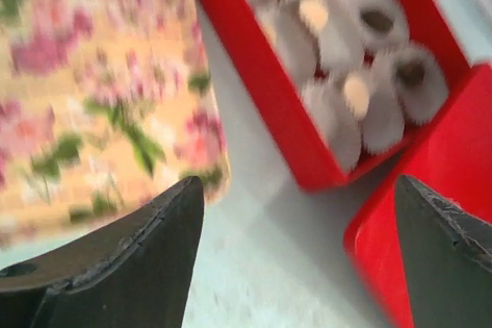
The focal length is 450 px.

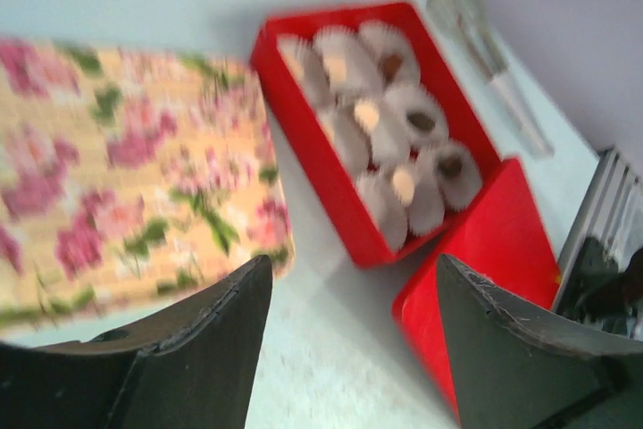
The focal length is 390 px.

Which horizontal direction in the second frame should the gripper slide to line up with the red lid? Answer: right
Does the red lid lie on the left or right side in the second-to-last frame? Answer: right
